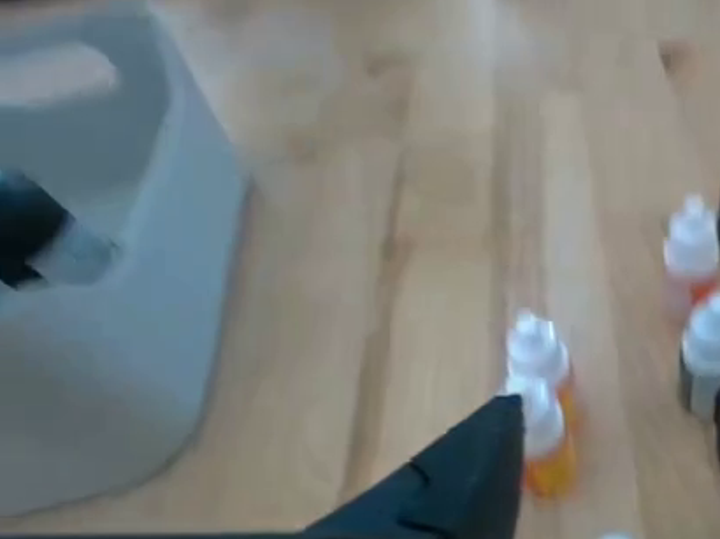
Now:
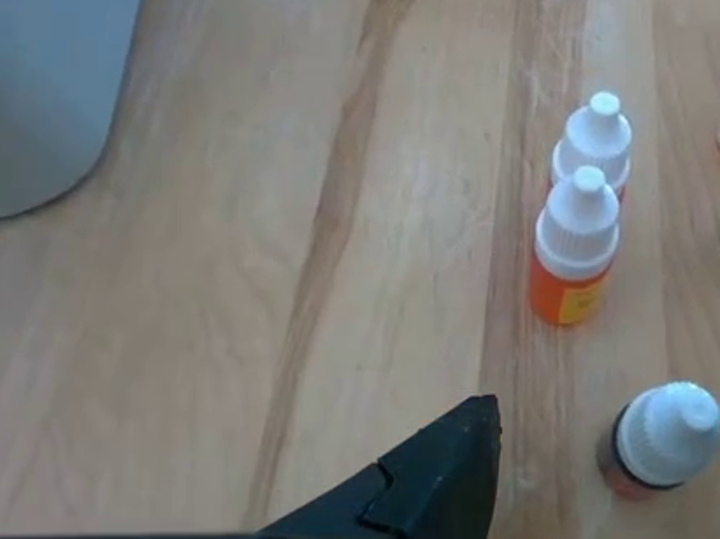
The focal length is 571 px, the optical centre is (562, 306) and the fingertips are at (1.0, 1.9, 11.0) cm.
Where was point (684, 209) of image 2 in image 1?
[641, 373]
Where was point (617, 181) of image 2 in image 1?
[556, 376]
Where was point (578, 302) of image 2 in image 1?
[550, 475]
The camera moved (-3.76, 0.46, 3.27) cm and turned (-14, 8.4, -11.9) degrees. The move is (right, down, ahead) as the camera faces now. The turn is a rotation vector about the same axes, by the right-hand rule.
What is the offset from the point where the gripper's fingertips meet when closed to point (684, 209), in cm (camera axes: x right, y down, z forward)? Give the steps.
Match in image 1: (641, 373)
Lens distortion: small
Without the rotation = (641, 373) rotated by (14, -8.4, 11.9) degrees = (556, 240)
Disparity in x = 556 - 684 = -128 px
Pixels from centre = 556 - 562 = -6 px
Depth = (focal length · move right - pixels from centre · move ahead) / disparity = (571 · (-3.76) - (-6) · 3.27) / (-128) = (-2146.96 - (-19.62)) / (-128) = -2127.34 / (-128) = 16.6 cm
Right of the camera = (x - centre x) · depth / focal length = (684 - 562) · 16.6 / 571 = 3.5 cm
Down from the camera = (y - centre y) · depth / focal length = (209 - 306) · 16.6 / 571 = -2.8 cm
Offset = (right, down, depth) - fingertips = (3.5, -2.8, 16.6) - (1.0, 1.9, 11.0) = (2.5, -4.7, 5.6) cm
Is that point where the fingertips would close? no
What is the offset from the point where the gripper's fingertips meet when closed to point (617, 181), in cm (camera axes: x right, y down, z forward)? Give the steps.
Match in image 1: (556, 376)
Lens distortion: small
Without the rotation = (556, 376) rotated by (14, -8.4, 11.9) degrees = (472, 225)
Disparity in x = 472 - 617 = -145 px
Pixels from centre = 472 - 562 = -90 px
Depth = (focal length · move right - pixels from centre · move ahead) / disparity = (571 · (-3.76) - (-90) · 3.27) / (-145) = (-2146.96 - (-294.3)) / (-145) = -1852.66 / (-145) = 12.8 cm
Right of the camera = (x - centre x) · depth / focal length = (617 - 562) · 12.8 / 571 = 1.2 cm
Down from the camera = (y - centre y) · depth / focal length = (181 - 306) · 12.8 / 571 = -2.8 cm
Offset = (right, down, depth) - fingertips = (1.2, -2.8, 12.8) - (1.0, 1.9, 11.0) = (0.2, -4.7, 1.8) cm
Is that point where the fingertips would close? no
